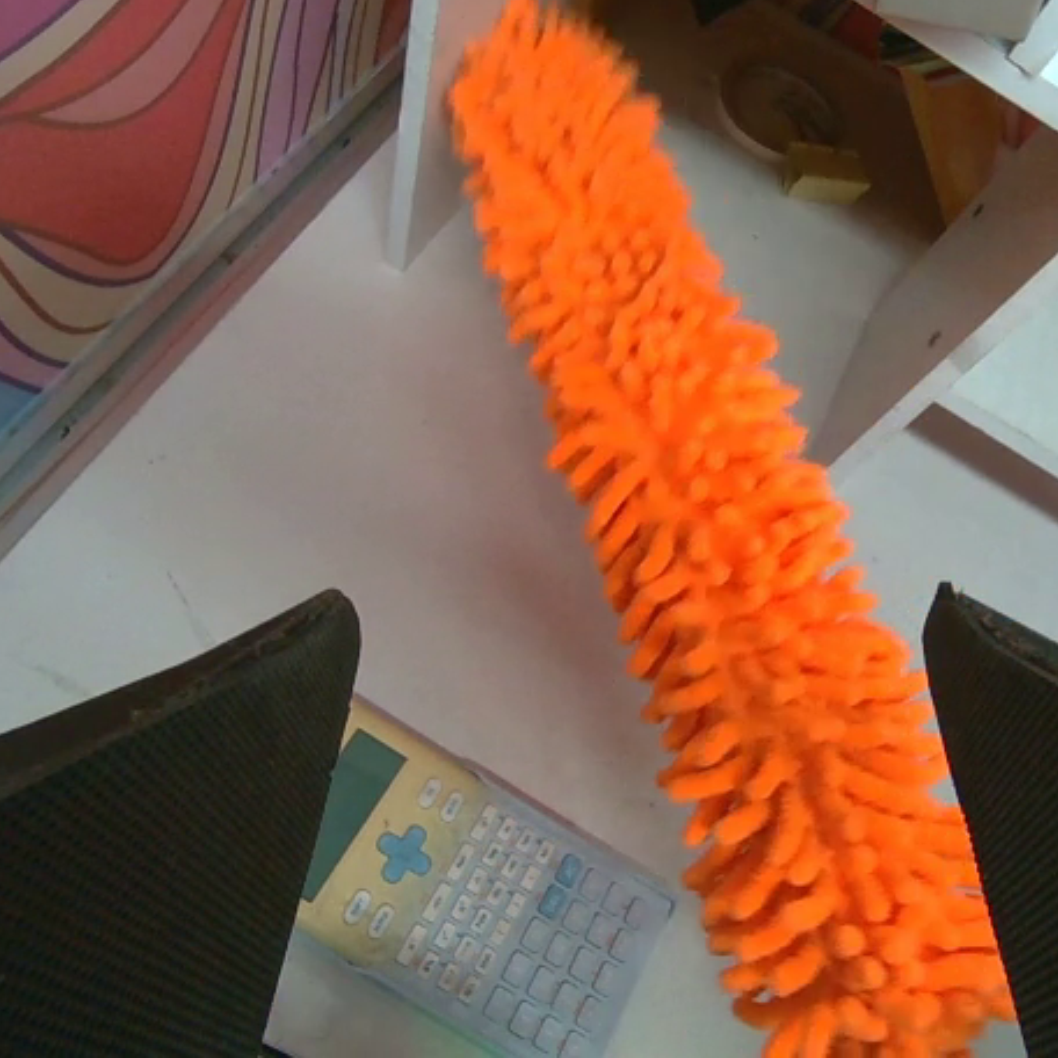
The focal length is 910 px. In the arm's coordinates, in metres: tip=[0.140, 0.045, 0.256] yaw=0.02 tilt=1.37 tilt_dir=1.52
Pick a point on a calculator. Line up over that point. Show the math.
Calculator: pixel (451, 885)
Where the gripper would land: (446, 817)
Error right in the picture ≈ 0.005 m
Error up in the picture ≈ -0.024 m
Picture right, in the arm's axes = (cos(yaw), sin(yaw)) = (cos(0.02), sin(0.02)) = (1.000, 0.020)
Picture up, in the arm's axes = (-sin(yaw), cos(yaw)) = (-0.020, 1.000)
Move = error right * picture right + error up * picture up = 0.005 * (1.000, 0.020) + (-0.024) * (-0.020, 1.000) = (0.005, -0.024) m
New position = tip + move = (0.140, 0.045) + (0.005, -0.024) = (0.145, 0.021) m
Length of the move = sqrt(0.005^2 + (-0.024)^2) = 0.025 m
Lined up before the move (within 0.02 m)? 0.025 >= 0.02, so no
